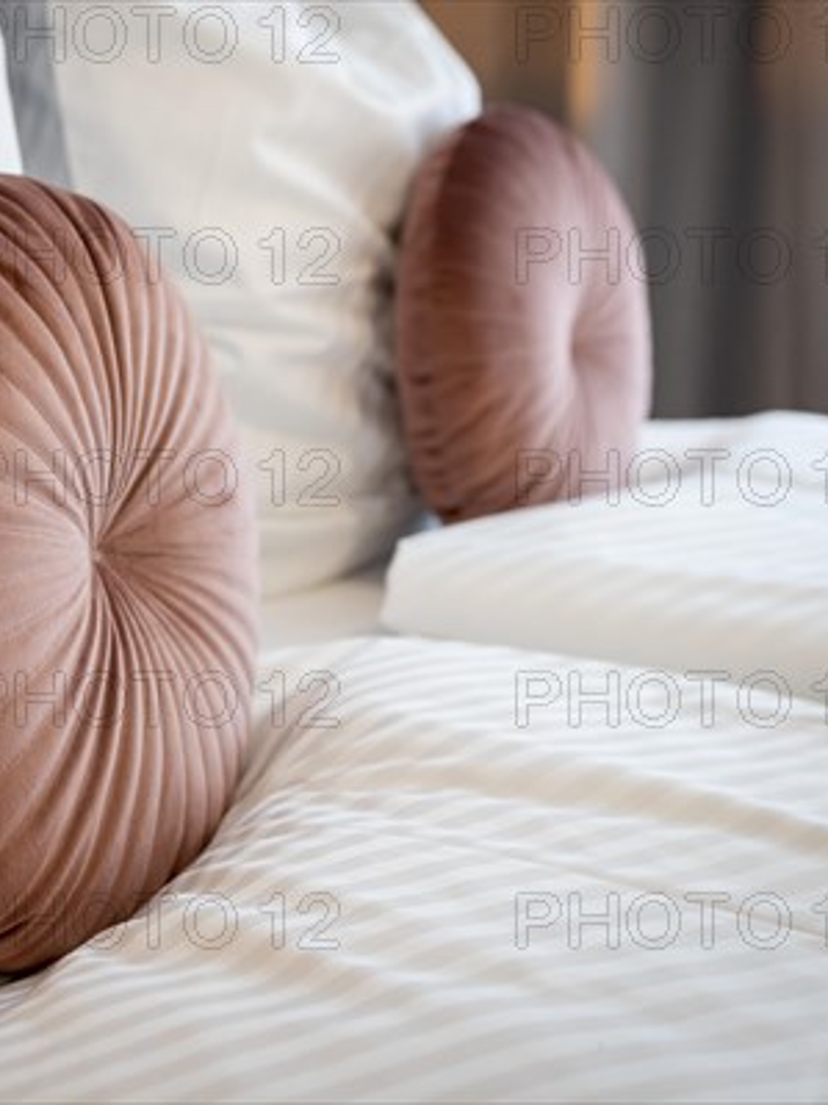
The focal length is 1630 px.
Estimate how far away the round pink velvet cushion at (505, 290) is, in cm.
133.3
